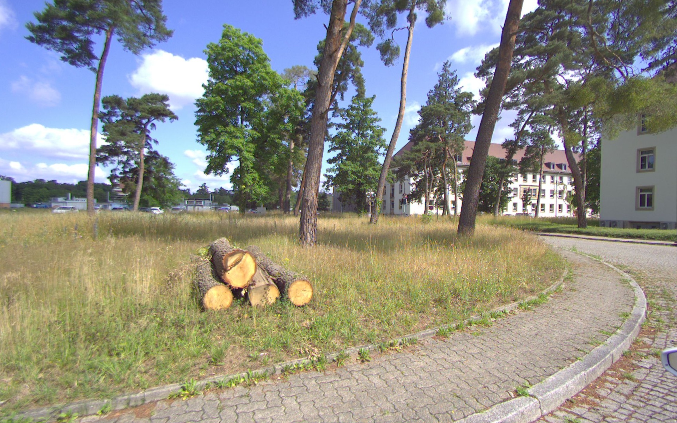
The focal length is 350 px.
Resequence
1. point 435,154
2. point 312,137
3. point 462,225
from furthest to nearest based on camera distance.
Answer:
point 435,154 > point 462,225 > point 312,137

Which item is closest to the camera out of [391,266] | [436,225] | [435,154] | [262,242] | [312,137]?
[391,266]

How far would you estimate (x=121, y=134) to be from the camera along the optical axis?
3427cm

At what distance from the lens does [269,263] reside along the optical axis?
5316 mm

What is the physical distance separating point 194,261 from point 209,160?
97.3 ft

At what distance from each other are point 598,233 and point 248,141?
30518 mm

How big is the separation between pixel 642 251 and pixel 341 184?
24.3 meters

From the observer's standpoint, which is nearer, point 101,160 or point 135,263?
point 135,263

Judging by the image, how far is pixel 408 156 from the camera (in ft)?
153

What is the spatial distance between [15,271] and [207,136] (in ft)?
99.7

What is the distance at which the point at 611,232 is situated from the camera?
2350 cm

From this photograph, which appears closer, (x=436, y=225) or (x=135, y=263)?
(x=135, y=263)

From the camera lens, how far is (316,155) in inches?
365

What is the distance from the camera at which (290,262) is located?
17.6 ft

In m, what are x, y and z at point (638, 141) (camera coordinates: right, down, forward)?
(28.88, -6.78, 33.79)

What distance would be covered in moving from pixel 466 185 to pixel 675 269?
617cm

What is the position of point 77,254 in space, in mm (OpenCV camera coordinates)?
(-3600, 533, 4746)

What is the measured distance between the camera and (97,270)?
470cm

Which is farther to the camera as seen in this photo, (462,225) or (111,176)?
(111,176)

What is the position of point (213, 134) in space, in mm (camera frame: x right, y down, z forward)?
(-11882, -7056, 32199)

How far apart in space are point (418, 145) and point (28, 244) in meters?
44.6

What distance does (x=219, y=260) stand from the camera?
4376 mm

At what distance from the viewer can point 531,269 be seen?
710cm
